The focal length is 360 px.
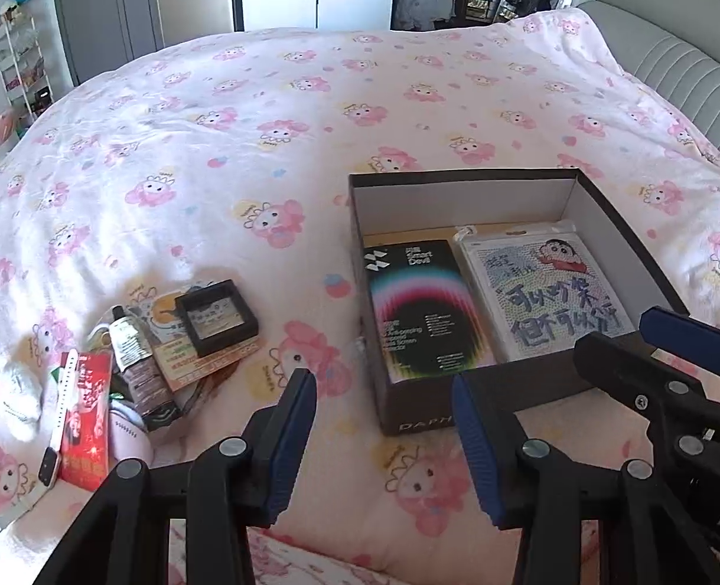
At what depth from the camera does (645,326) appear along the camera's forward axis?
5.25 inches

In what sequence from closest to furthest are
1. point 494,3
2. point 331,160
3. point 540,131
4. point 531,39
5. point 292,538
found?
point 292,538
point 331,160
point 540,131
point 531,39
point 494,3

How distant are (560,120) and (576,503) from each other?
79.1 centimetres

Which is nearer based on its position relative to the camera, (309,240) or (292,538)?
(292,538)

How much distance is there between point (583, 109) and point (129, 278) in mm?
897

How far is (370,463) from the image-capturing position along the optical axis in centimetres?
28.9

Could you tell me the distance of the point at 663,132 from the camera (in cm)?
56.8

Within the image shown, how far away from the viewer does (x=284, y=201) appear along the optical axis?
471 mm

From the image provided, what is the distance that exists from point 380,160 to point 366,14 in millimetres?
1580

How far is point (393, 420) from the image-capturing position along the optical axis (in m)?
0.273

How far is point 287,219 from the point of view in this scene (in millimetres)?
451

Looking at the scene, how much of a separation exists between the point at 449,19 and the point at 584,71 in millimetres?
1184

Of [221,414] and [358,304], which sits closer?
[221,414]

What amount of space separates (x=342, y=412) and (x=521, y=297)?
0.211 metres

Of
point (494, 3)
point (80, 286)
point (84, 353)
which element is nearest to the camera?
point (84, 353)

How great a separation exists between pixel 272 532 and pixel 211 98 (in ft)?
2.557

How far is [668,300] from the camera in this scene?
0.877 feet

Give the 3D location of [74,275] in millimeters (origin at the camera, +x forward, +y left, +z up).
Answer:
(380, 388, 21)

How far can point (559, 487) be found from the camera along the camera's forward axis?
6.0 cm

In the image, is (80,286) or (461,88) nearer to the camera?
(80,286)

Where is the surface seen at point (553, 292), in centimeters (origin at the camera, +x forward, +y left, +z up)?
(35.1, -20.7, -0.1)

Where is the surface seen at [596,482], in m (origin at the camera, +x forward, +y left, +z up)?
(0.062, -0.054, -0.044)

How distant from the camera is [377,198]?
0.393 metres
